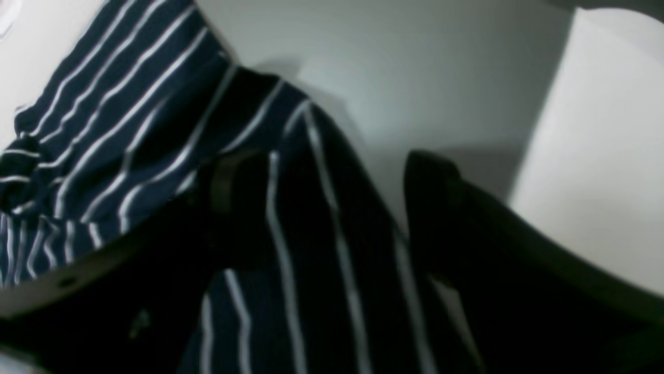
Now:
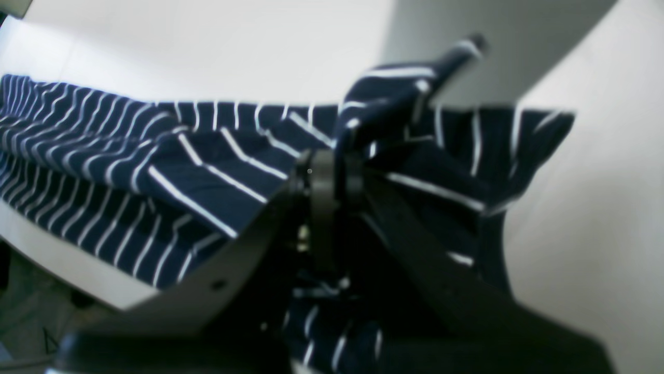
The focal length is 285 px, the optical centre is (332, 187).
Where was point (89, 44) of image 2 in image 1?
out of view
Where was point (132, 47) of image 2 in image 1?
out of view
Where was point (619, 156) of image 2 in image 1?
out of view
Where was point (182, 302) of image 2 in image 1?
on the gripper
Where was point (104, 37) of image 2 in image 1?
out of view
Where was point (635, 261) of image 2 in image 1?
out of view
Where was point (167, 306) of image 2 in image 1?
on the gripper
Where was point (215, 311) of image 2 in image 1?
on the gripper
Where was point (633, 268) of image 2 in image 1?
out of view
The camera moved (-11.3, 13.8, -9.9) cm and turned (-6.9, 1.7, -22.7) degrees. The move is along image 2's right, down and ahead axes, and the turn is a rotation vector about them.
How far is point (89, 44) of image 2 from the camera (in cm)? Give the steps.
Same point in image 1: out of view, so can't triangulate
Estimated depth ≈ 35.7 cm
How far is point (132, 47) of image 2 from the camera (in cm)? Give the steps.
Same point in image 1: out of view, so can't triangulate
Estimated depth ≈ 33.0 cm
